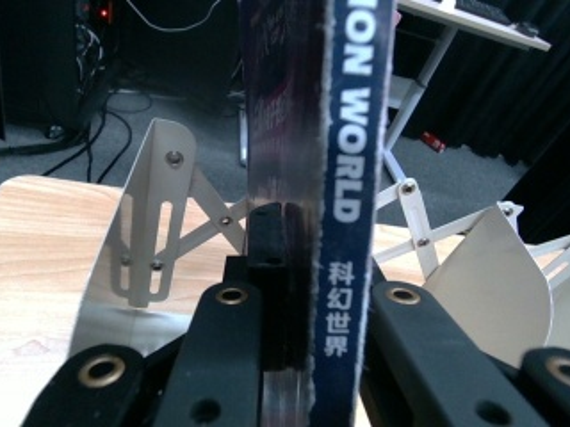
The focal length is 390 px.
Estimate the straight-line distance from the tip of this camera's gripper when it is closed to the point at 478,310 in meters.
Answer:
0.21

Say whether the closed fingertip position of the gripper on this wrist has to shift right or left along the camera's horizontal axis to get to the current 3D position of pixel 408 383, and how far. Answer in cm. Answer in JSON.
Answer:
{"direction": "right", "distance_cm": 1.7}

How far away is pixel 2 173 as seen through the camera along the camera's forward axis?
113.8 centimetres

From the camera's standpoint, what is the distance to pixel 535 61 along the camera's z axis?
217.6cm

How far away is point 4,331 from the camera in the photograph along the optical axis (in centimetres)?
25.1

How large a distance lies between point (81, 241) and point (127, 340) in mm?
107

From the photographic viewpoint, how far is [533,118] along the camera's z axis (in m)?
2.39

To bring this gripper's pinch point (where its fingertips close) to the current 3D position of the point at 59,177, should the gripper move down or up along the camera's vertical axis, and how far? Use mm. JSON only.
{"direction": "up", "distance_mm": 129}

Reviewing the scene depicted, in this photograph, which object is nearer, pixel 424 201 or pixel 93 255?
pixel 93 255

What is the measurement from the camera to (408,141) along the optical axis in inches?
90.92

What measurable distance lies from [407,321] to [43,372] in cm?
26.3

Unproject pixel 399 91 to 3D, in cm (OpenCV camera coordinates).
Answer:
(55.4, -59.3, 192.2)

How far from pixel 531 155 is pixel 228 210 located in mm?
2811

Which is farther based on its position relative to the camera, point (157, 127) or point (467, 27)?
point (467, 27)

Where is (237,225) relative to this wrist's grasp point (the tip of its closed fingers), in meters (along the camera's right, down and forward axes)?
(-0.033, 0.000, 0.141)

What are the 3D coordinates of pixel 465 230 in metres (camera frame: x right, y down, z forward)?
(0.134, 0.013, 0.299)

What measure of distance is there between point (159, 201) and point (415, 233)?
0.19 m

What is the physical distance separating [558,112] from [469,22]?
1322 mm

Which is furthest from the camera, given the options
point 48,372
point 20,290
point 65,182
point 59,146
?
point 59,146

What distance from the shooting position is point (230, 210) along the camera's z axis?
247mm

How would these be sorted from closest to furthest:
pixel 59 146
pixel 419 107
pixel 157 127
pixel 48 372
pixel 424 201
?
1. pixel 157 127
2. pixel 48 372
3. pixel 59 146
4. pixel 424 201
5. pixel 419 107

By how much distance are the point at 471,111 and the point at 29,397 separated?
2551mm

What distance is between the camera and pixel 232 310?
7.0 centimetres

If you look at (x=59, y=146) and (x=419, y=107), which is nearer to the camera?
(x=59, y=146)

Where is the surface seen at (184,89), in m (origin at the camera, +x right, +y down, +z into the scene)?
(-0.469, -0.575, 1.766)

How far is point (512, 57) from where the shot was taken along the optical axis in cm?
215.5

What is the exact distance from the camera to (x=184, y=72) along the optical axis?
1.71m
